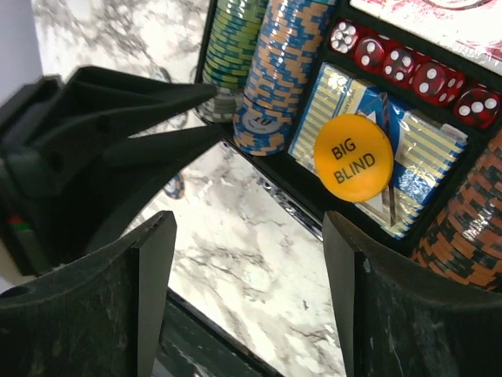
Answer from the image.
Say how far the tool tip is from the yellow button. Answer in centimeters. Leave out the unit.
8.2
